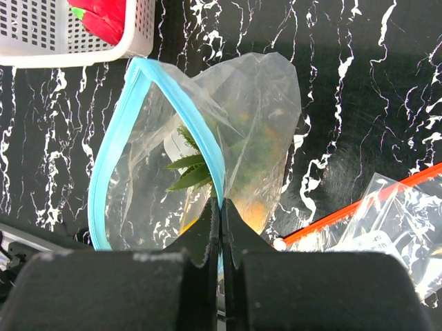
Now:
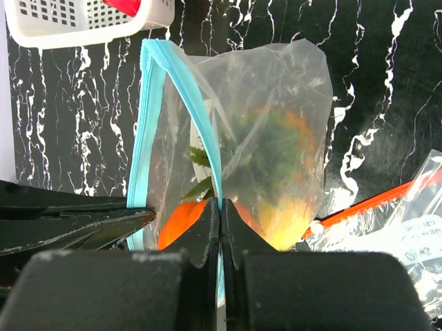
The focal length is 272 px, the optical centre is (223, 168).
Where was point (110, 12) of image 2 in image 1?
[90, 40]
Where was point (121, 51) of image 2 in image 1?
[98, 76]
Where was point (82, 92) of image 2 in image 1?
[55, 112]
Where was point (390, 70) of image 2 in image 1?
[339, 105]
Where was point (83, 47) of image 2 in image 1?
[61, 69]
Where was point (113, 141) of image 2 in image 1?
[84, 161]
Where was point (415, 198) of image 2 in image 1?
[363, 215]
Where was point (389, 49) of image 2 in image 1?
[337, 87]
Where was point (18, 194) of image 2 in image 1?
moved
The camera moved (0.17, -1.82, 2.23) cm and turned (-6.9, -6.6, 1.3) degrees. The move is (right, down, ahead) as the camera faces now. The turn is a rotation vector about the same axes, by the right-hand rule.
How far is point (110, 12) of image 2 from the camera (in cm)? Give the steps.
Same point in image 1: (90, 40)
Lens distortion: small
Without the rotation = (90, 40) rotated by (6.9, 6.6, -1.3) degrees = (117, 8)
Parallax in x = 117 - 110 = 7 px, too small to triangulate
Depth by eye ≈ 43.9 cm
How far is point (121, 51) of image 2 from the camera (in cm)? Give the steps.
Same point in image 1: (98, 76)
Lens distortion: small
Without the rotation = (98, 76) rotated by (6.9, 6.6, -1.3) degrees = (127, 46)
Parallax in x = 127 - 121 = 6 px, too small to triangulate
Depth by eye ≈ 44.7 cm
